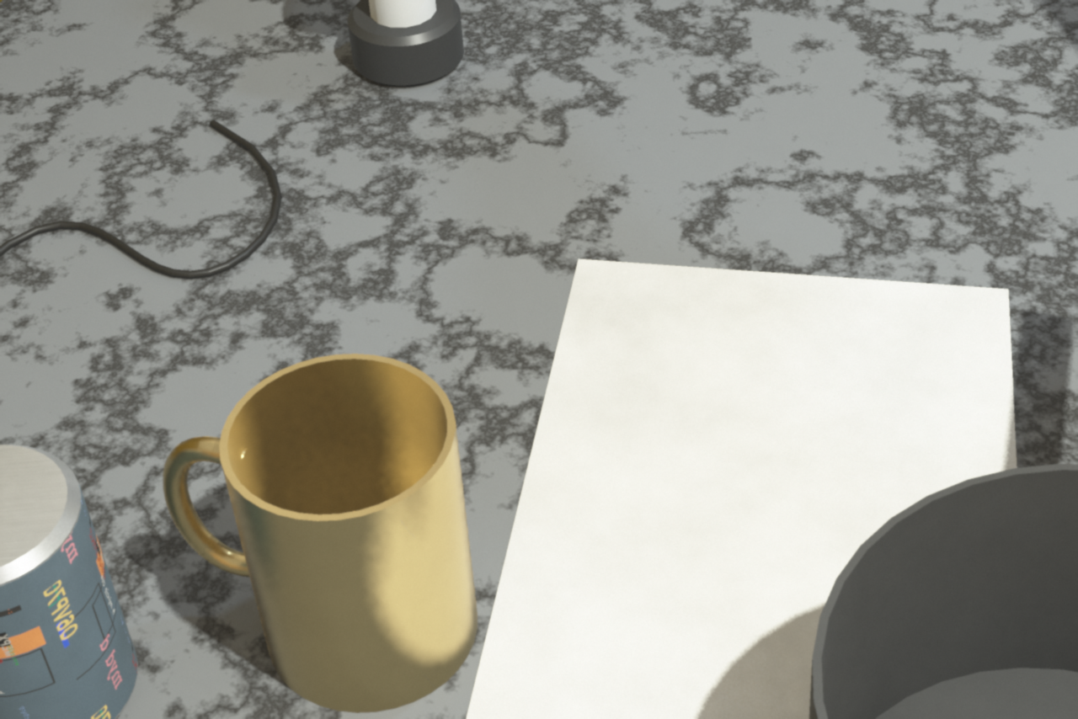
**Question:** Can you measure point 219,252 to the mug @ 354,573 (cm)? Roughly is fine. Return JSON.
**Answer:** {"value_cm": 33}

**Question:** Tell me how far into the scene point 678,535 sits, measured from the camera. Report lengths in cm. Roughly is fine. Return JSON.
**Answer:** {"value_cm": 74}

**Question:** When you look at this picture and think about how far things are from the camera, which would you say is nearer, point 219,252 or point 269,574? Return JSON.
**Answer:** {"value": "point 269,574"}

